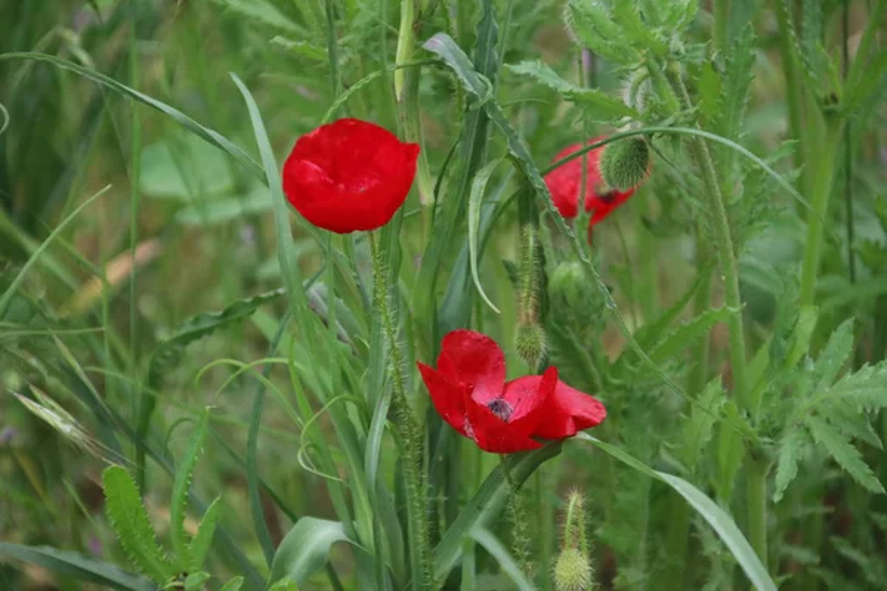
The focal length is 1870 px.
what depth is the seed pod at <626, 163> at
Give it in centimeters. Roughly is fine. That's 78 cm.
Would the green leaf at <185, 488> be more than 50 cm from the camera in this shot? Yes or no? Yes.
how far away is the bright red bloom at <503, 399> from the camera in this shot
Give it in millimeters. 773 mm, roughly.
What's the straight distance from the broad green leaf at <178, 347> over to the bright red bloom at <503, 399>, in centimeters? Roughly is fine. Roughly 16 cm.
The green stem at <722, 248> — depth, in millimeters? 792 mm from the camera.
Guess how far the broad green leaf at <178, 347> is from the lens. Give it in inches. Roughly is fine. 33 in.
